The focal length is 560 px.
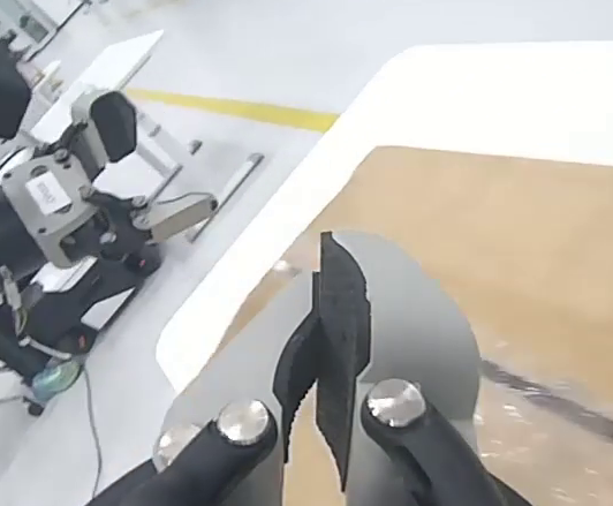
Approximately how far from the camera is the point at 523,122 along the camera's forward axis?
0.57 metres

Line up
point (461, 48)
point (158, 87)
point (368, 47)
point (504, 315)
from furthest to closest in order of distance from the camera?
1. point (158, 87)
2. point (368, 47)
3. point (461, 48)
4. point (504, 315)

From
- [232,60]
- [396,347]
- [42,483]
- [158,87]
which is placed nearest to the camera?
[396,347]

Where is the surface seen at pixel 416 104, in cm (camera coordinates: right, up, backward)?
(14.0, 19.4, -73.3)

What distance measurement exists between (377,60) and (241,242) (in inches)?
66.04

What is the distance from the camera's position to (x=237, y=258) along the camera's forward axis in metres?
0.79

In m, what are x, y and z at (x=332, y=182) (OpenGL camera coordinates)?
(0.030, 0.092, -0.751)

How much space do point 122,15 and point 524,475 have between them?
734.0 cm

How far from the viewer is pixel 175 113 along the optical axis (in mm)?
3612

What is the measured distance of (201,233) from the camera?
233.3cm

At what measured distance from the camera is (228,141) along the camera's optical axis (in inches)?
108.35

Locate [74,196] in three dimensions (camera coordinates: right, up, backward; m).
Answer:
(-0.155, 0.036, -0.372)

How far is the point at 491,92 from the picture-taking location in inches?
25.32

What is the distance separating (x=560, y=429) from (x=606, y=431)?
17mm

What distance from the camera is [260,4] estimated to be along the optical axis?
12.444 feet

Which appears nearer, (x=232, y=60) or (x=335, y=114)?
(x=335, y=114)

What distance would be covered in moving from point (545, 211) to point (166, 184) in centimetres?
274.0

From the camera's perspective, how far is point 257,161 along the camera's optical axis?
93.10 inches

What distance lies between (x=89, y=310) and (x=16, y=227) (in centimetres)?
196.5

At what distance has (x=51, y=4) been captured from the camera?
680.6 cm

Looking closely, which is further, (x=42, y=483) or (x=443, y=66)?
(x=42, y=483)

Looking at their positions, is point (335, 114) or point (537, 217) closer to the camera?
point (537, 217)

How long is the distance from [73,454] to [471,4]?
2.17 metres
